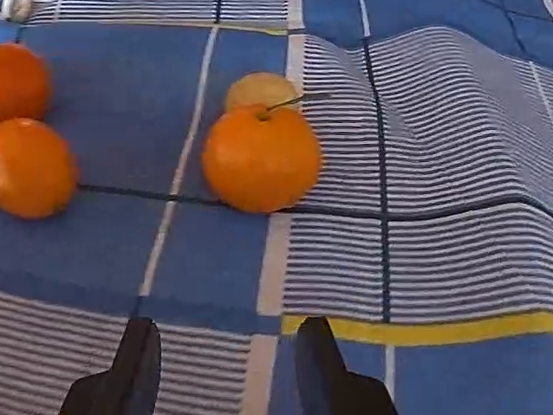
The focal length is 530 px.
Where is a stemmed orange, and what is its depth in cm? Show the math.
Position in the image: (262, 156)
Edge pixels: (200, 159), (322, 159)
Span in pixels = 322 - 200 = 122 px
Actual span: about 4.2 cm
Depth = focal length * actual span / span in pixels = 530 * 4.2 / 122 = 18.2 cm
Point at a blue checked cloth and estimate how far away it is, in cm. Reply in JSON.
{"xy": [498, 139], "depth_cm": 20.3}
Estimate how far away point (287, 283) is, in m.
0.170
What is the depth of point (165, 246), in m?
0.182
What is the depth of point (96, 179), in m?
0.203
